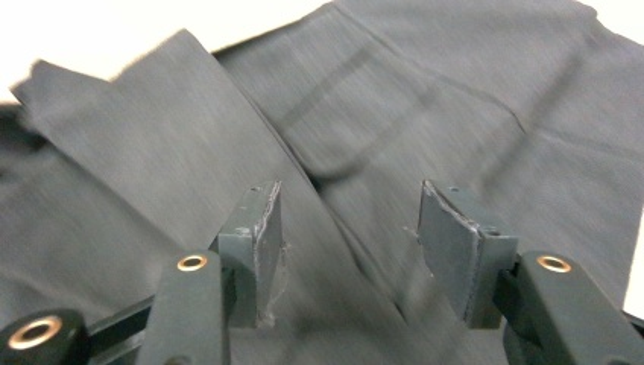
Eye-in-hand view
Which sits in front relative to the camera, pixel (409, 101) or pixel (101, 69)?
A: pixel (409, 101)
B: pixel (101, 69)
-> A
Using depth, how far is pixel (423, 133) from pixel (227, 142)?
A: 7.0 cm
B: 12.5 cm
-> B
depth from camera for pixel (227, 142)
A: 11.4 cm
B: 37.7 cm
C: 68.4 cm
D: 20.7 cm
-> D
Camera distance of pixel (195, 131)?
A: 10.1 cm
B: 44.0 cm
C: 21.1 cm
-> C
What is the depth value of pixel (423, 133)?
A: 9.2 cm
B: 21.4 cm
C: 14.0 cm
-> B
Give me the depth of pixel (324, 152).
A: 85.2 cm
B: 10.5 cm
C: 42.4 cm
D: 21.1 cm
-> D
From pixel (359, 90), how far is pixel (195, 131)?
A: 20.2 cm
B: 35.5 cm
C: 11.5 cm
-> C
